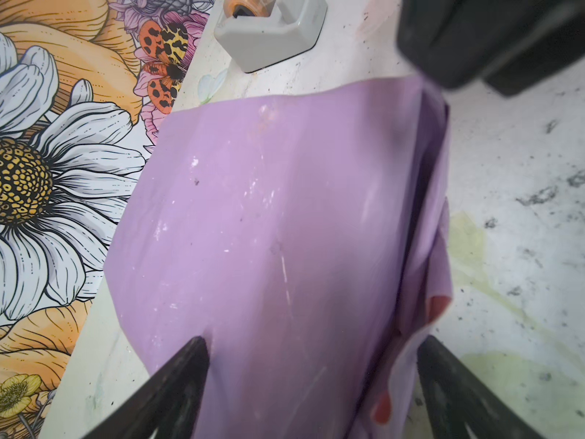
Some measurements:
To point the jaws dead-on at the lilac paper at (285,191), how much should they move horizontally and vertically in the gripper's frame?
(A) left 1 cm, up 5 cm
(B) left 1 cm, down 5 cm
(A)

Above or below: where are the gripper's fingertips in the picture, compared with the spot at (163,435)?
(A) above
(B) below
(A)

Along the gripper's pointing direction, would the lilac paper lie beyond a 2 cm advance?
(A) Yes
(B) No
(A)

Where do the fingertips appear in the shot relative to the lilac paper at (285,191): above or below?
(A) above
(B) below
(B)

